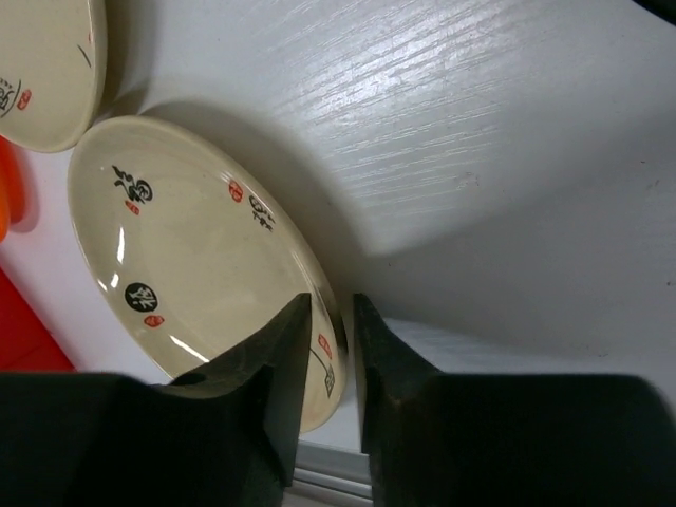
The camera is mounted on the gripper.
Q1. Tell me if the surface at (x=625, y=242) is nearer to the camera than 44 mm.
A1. No

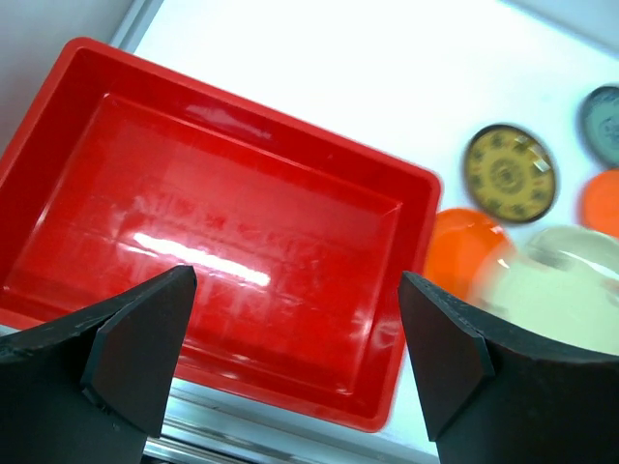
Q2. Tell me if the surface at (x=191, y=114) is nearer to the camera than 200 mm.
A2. No

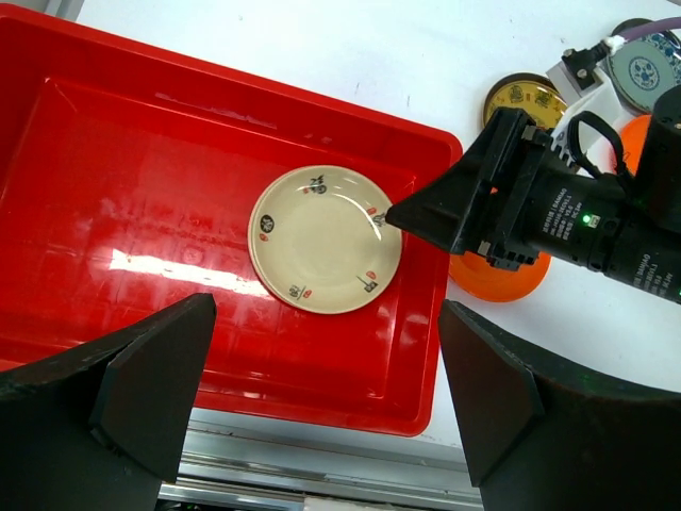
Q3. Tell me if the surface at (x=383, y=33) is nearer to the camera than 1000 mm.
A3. Yes

